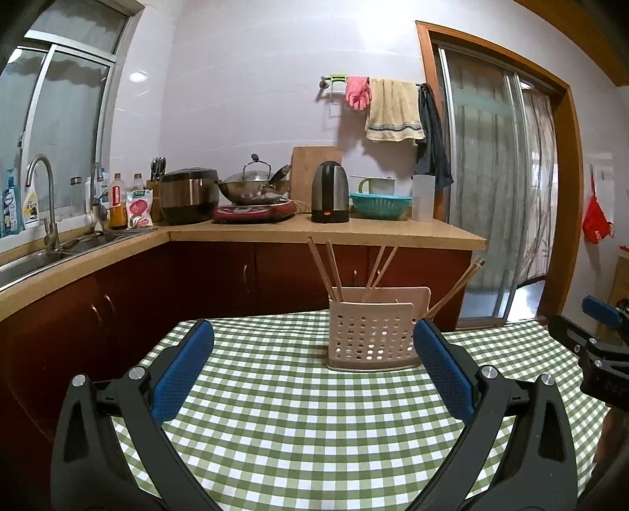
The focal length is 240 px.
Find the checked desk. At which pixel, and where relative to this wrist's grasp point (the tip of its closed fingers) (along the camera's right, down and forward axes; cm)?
(275, 413), offset (-5.8, 20.8, 17.8)

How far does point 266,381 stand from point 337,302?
191mm

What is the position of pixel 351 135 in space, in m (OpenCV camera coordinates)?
(0.196, -0.628, 1.164)

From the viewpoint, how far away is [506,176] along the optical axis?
130.1cm

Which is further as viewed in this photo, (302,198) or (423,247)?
(302,198)

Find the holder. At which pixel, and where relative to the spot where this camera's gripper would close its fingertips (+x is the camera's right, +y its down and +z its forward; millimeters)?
[372, 328], offset (95, 88, 247)

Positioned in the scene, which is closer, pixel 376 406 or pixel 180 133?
pixel 376 406

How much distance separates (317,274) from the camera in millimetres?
775

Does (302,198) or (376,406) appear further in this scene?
(302,198)

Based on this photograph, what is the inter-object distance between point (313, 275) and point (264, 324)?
25.4cm

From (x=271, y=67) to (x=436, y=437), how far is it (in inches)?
65.25

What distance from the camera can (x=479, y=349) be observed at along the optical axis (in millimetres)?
420

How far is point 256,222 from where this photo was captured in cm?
87.5

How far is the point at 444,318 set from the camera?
0.77 meters

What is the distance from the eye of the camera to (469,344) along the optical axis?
444 mm

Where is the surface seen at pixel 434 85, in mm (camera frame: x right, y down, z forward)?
(673, -941, 992)

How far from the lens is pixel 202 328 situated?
0.327 ft

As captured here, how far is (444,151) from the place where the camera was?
1036mm

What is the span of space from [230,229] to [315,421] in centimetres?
64.5
